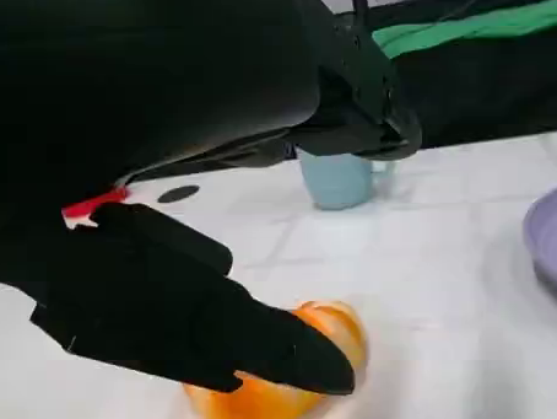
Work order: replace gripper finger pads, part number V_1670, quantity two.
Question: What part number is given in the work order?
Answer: V_1670

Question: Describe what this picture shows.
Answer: A black robot gripper reaches over an orange and white object on a white surface, with a light blue mug behind it and part of a purple item at the right edge.

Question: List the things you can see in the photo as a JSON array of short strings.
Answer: ["black robot gripper", "orange and white object", "light blue mug", "purple rounded item", "red object", "dark oval item", "green material"]

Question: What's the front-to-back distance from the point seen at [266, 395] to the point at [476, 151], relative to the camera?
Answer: 0.323 meters

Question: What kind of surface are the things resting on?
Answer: They are on a white surface with faint lines that look like tile joints.

